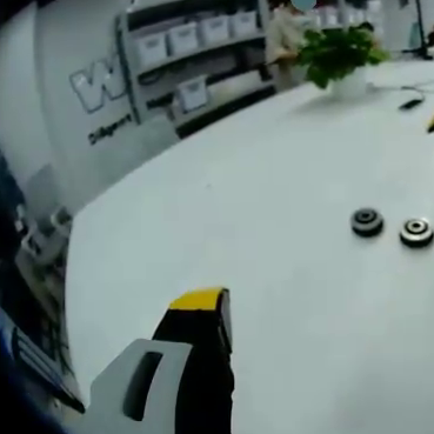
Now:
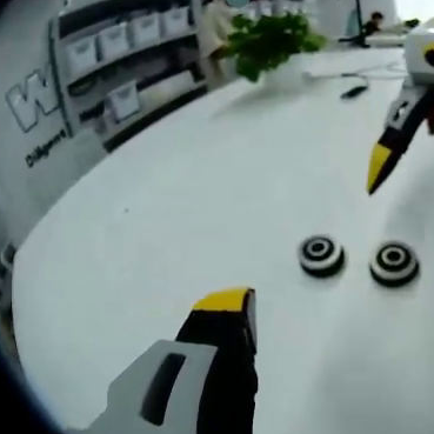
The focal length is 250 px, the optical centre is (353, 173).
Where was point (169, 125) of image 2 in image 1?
[243, 120]
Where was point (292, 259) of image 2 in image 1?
[345, 225]
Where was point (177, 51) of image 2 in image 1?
[244, 51]
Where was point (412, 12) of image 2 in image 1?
out of view
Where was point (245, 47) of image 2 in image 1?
[315, 58]
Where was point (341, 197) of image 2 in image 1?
[388, 186]
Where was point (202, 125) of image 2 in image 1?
[275, 123]
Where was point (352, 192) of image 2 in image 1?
[397, 184]
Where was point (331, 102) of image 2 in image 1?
[389, 112]
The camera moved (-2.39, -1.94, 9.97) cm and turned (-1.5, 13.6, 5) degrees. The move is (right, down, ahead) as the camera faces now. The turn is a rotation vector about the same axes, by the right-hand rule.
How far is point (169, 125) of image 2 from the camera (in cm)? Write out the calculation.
Same point in image 1: (243, 120)
Lens distortion: too large to triangulate
Depth by eye ≈ 73.7 cm
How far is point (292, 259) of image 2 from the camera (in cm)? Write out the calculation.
Same point in image 1: (345, 225)
Lens distortion: too large to triangulate
Depth by eye ≈ 23.9 cm
